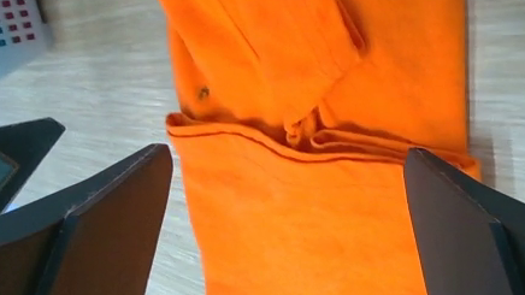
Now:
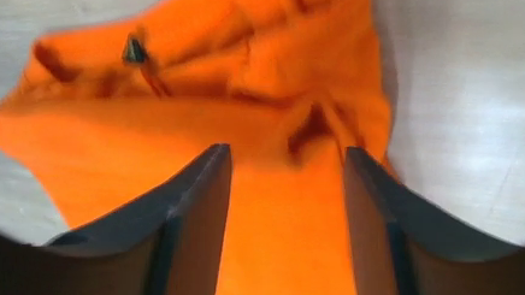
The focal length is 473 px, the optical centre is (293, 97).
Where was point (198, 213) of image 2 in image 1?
on the gripper
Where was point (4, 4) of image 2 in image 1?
[150, 76]
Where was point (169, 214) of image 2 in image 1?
on the gripper
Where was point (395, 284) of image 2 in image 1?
on the gripper
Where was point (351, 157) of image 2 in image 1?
on the gripper
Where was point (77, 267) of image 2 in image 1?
on the gripper
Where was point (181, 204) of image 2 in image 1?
on the gripper
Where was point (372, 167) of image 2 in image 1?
on the gripper
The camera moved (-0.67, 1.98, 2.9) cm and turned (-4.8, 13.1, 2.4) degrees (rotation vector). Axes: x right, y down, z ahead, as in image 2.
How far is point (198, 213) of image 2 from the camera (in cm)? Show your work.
Same point in image 1: it moves with the camera, so can't triangulate
Depth ≈ 9.2 cm
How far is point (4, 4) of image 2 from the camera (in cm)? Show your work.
Same point in image 1: (150, 76)
Lens distortion: small
Without the rotation = (150, 76) rotated by (4.8, -13.1, -2.4) degrees = (17, 41)
Shift in y = 41 - 4 = 37 px
Pixels from centre = 41 - 97 = -56 px
Depth = (focal length × move down - pixels from centre × move ahead) / shift = (473 × 1.98 - (-56) × 2.9) / 37 = (936.54 - (-162.4)) / 37 = 1098.94 / 37 = 29.7 cm
